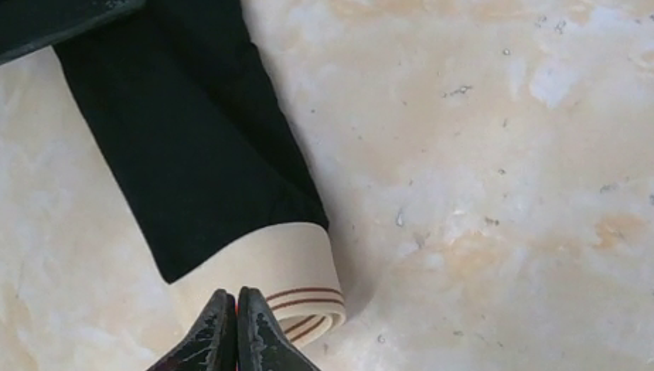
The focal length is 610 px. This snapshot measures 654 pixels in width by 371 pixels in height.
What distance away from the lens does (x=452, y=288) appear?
0.759 feet

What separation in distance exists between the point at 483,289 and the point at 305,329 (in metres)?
0.067

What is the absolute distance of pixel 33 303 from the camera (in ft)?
0.950

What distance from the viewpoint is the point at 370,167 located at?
24.5cm

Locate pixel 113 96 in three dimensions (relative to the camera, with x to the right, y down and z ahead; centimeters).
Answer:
(-9.5, -3.9, 26.5)

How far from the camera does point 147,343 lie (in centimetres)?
26.8

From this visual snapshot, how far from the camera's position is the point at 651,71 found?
21.9 cm

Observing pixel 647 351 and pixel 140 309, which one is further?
pixel 140 309

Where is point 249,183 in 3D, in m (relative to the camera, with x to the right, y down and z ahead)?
(-0.031, -0.001, 0.240)

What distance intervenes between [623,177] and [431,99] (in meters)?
0.071

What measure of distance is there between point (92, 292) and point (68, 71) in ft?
0.342

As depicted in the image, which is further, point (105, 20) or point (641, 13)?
point (105, 20)

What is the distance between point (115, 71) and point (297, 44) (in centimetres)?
8.2

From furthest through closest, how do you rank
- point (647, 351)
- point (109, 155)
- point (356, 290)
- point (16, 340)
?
point (16, 340)
point (109, 155)
point (356, 290)
point (647, 351)

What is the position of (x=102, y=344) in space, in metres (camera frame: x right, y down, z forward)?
(-0.106, 0.075, 0.275)

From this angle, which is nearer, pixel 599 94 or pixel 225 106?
pixel 599 94

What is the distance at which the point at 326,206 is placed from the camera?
0.249 meters

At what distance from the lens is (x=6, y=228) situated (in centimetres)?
29.9

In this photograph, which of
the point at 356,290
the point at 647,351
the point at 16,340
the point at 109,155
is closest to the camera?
the point at 647,351

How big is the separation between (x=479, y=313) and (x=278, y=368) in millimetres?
150

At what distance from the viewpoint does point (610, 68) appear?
0.731 ft

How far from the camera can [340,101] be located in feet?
0.822

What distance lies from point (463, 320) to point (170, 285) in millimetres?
120
